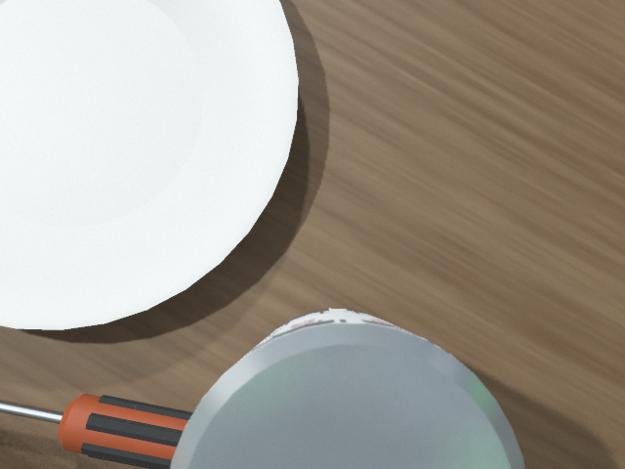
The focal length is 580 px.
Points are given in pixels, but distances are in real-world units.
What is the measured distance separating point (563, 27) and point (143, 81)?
0.173 m

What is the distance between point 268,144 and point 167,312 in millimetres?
75

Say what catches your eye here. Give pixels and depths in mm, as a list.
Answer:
- plate [101, 150]: 229 mm
- can [348, 405]: 114 mm
- screwdriver [102, 426]: 202 mm

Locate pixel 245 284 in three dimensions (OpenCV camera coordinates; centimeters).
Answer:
(-2.6, 2.0, 22.7)

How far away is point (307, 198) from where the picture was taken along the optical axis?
230mm

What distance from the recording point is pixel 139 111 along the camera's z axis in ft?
0.754

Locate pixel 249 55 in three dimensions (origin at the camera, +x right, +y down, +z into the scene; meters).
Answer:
(-0.024, -0.068, 0.222)

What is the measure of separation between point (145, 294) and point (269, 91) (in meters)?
0.087

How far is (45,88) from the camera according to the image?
23.1cm

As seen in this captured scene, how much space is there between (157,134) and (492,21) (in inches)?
5.67

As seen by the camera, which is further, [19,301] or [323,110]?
[323,110]

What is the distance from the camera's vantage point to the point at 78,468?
22.1cm

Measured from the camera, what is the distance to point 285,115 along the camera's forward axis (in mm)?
215

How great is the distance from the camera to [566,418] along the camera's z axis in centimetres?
22.0

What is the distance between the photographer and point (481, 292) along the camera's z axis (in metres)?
0.225

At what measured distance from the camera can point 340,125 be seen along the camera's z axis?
23.2cm
